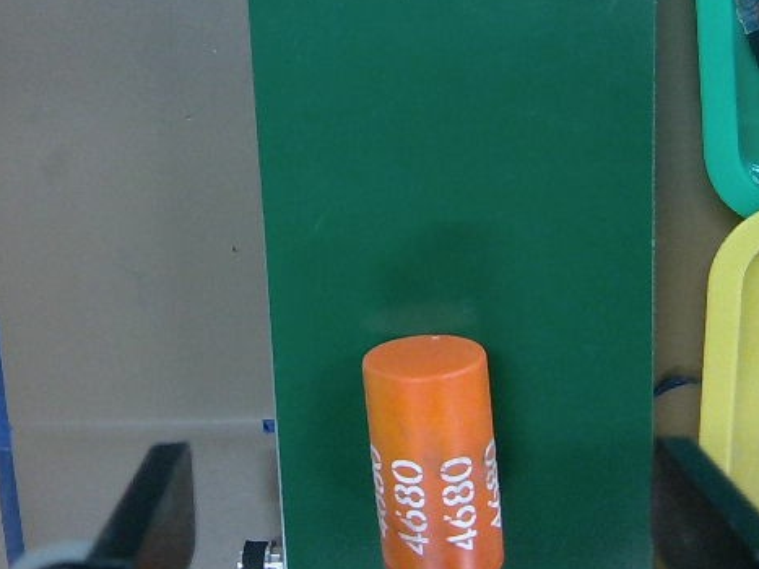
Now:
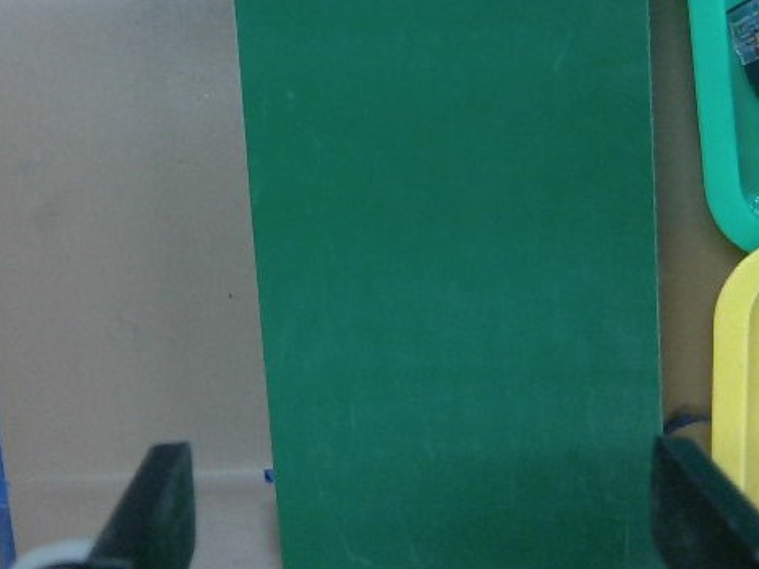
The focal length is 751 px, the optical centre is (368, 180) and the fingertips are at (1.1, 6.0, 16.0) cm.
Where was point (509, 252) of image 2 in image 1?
[510, 212]
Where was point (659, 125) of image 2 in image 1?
[660, 95]
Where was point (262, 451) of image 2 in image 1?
[261, 400]
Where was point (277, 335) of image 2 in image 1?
[281, 284]
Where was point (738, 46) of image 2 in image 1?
[742, 15]
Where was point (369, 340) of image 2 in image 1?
[373, 296]
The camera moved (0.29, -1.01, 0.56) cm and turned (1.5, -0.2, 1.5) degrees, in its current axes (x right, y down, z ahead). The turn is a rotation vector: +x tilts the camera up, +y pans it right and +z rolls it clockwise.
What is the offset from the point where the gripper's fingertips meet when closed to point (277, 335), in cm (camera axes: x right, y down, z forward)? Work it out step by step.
Same point in image 1: (281, 284)
Lens distortion: small
Without the rotation = (281, 284) rotated by (-1.5, 0.2, -1.5) degrees = (286, 306)
Disparity in y = 306 - 335 = -29 px
Pixels from centre = 306 - 180 = 126 px
Depth = (focal length × move down - pixels from centre × move ahead) / disparity = (751 × (-1.01) - 126 × 0.56) / (-29) = (-758.51 - 70.56) / (-29) = -829.07 / (-29) = 28.6 cm
Right of the camera = (x - centre x) × depth / focal length = (277 - 368) × 28.6 / 751 = -3.5 cm
Down from the camera = (y - centre y) × depth / focal length = (335 - 180) × 28.6 / 751 = 5.9 cm
From the fingertips = (right, down, depth) - fingertips = (-3.5, 5.9, 28.6) - (1.1, 6.0, 16.0) = (-4.6, -0.1, 12.6) cm
Between the fingers? no
